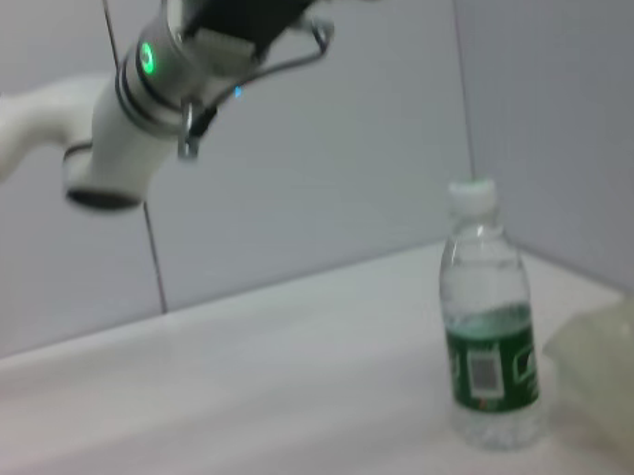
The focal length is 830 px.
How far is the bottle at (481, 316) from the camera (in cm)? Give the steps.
Actual size ≈ 5.7 cm
Edge pixels: (443, 320), (530, 312)
Apparent size = √((530 - 443)² + (320 - 312)²) = 87 px
Distance = focal length · actual size / apparent size = 830 · 5.7 / 87 = 54.4 cm
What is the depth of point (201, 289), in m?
0.95
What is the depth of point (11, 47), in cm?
84.0
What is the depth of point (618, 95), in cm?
75.0
